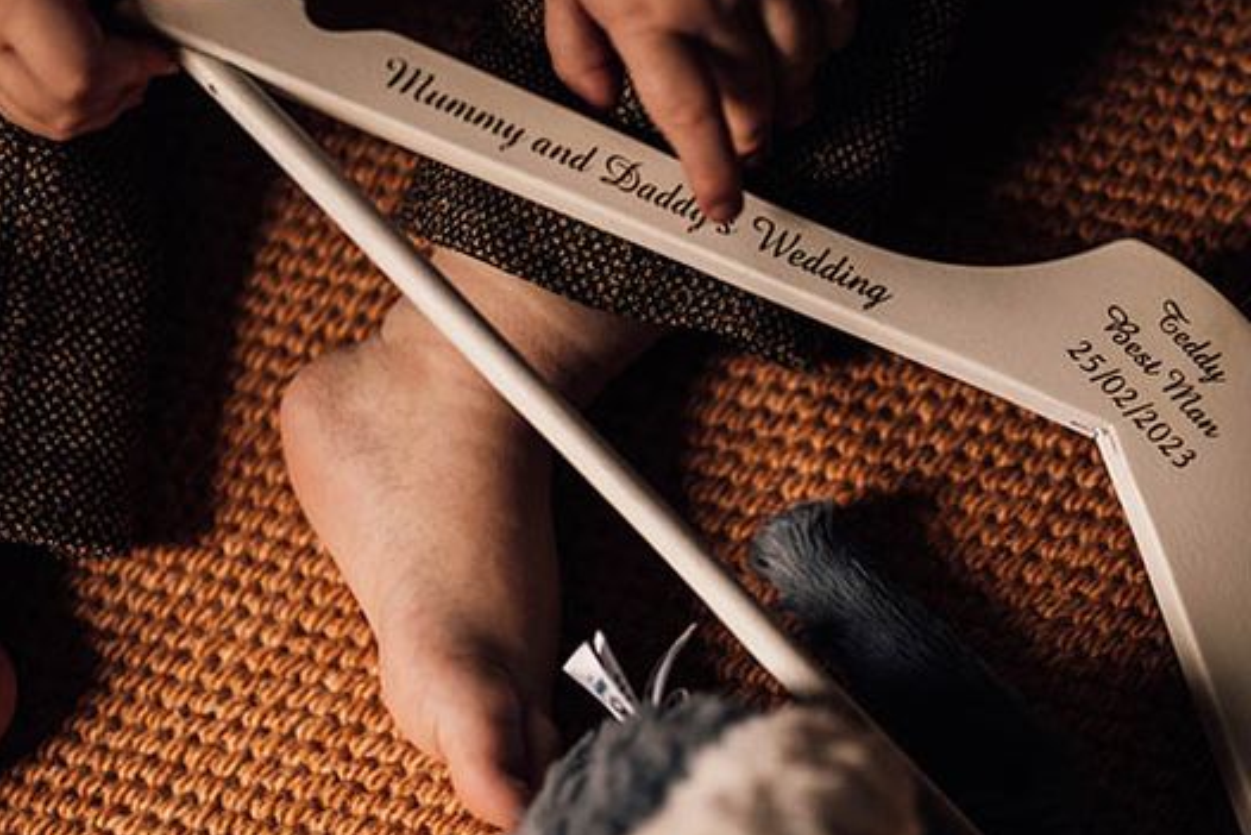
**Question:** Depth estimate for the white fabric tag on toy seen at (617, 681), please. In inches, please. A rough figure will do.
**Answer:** Approx. 24 inches

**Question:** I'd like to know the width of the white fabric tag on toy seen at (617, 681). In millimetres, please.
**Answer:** Approx. 23 millimetres

